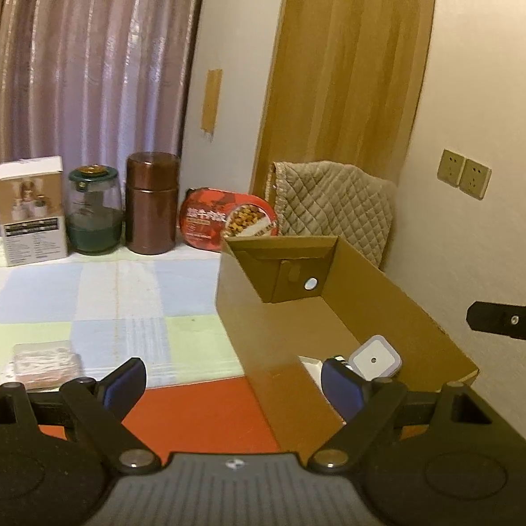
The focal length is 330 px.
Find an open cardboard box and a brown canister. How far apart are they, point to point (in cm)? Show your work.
Open cardboard box: pixel (411, 311), depth ≈ 40.9 cm
Brown canister: pixel (153, 202), depth ≈ 61.7 cm
Difference in the image plane ≈ 44.5 cm
Depth difference = 61.7 − 40.9 = 20.8 cm
Total distance = √(difference in the image plane² + depth difference²) = √(44.5² + 20.8²) = 49.1 cm
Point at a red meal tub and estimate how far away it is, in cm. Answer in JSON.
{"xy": [227, 220], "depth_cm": 68.7}
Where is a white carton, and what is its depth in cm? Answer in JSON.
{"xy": [29, 210], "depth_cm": 51.7}
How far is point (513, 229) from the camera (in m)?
0.592
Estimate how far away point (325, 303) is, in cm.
60.6
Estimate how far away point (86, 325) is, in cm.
46.9
